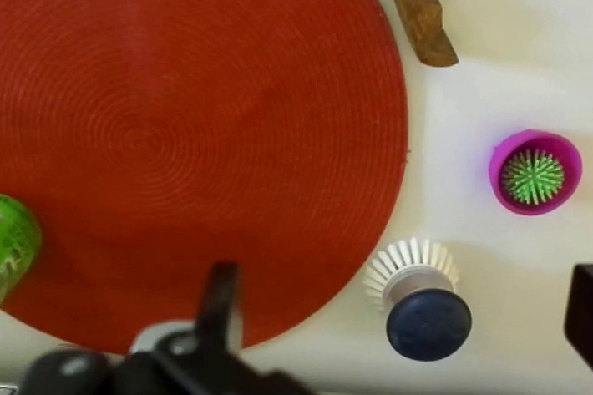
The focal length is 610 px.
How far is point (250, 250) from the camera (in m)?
0.473
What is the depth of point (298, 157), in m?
0.446
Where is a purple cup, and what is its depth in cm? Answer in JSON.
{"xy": [529, 139], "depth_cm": 43.2}
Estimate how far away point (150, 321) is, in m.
0.496
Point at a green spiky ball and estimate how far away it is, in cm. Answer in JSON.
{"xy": [534, 173], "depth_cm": 42.8}
